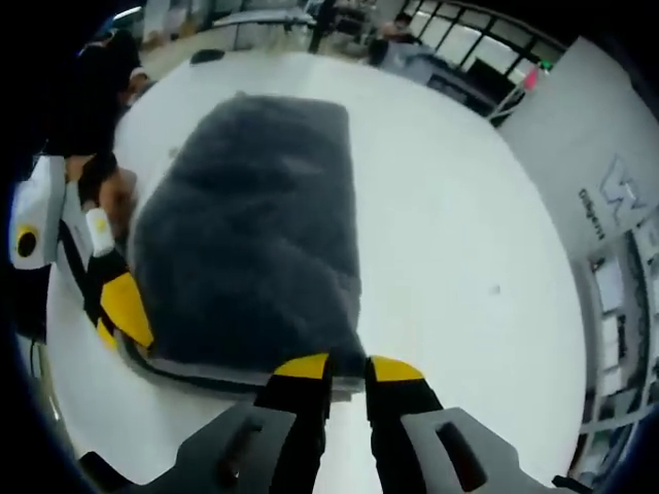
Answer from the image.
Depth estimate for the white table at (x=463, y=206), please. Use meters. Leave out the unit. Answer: 0.284
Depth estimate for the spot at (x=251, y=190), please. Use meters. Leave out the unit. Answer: 0.157
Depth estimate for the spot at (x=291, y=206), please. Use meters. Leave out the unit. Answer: 0.162
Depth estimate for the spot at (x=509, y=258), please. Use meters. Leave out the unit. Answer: 0.279
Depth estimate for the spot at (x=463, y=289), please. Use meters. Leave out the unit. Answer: 0.220
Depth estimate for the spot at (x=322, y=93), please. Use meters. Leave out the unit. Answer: 0.310
